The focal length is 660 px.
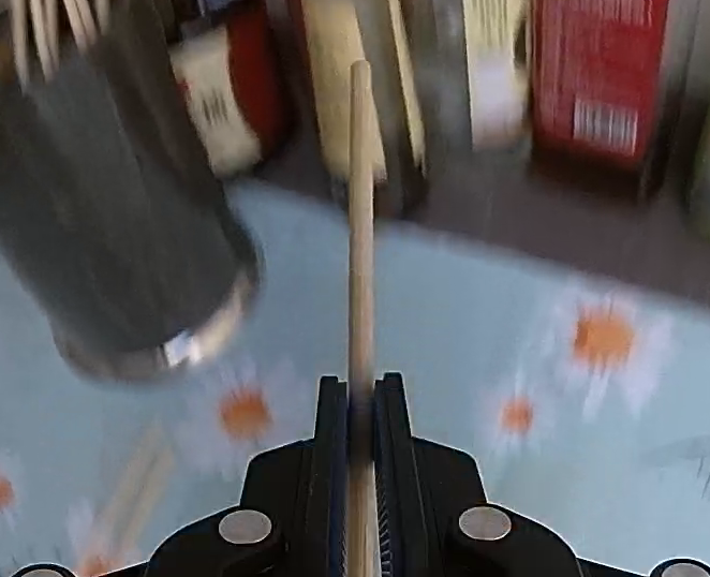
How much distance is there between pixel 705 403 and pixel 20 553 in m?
0.306

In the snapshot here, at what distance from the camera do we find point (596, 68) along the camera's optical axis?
0.265 m

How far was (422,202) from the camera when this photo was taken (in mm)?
338

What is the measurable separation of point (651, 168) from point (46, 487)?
327 millimetres

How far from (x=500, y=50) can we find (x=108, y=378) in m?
0.240

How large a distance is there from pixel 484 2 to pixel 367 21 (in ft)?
0.168

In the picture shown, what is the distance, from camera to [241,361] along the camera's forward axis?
0.992 ft

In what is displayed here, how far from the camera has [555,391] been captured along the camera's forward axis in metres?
0.269

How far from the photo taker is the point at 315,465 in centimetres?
9.6

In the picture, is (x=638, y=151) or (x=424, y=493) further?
(x=638, y=151)

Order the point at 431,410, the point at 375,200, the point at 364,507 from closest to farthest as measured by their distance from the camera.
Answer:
the point at 364,507, the point at 431,410, the point at 375,200

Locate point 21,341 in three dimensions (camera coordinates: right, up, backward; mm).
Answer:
(-181, -32, -328)

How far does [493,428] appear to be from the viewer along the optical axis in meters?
0.265

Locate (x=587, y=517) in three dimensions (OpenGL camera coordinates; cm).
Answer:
(9.0, -9.0, -23.5)

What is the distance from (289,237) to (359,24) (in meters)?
0.128

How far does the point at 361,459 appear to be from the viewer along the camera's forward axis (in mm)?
125

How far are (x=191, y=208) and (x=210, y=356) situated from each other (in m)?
0.076

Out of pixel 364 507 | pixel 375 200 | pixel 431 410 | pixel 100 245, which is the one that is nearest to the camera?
pixel 364 507

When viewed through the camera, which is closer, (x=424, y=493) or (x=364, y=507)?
(x=424, y=493)

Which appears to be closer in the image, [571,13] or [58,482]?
[571,13]

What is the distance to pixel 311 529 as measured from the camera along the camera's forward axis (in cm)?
8.4

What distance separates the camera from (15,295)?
0.348 metres

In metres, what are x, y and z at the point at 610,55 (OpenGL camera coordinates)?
(0.110, 0.098, -0.255)
